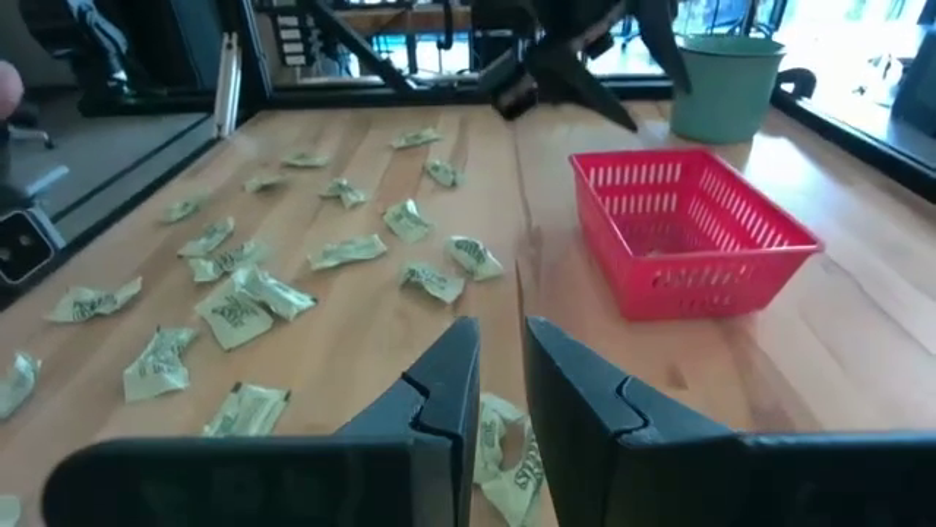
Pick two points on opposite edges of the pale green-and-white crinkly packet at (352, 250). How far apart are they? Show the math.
Real size ≈ 5.8 cm
Edge pixels: (309, 260), (383, 244)
Apparent size = √((383 − 309)² + (260 − 244)²) = 76 px
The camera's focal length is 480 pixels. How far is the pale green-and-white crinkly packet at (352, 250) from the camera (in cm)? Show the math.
Distance from the camera = focal length × real size / apparent size = 480 × 5.8 / 76 = 36.6 cm
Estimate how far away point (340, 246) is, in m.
0.38
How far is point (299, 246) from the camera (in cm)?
38.6
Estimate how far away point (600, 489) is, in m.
0.06
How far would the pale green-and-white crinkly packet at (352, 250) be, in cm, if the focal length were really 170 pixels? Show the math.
Distance from the camera = focal length × real size / apparent size = 170 × 5.8 / 76 = 13.0 cm
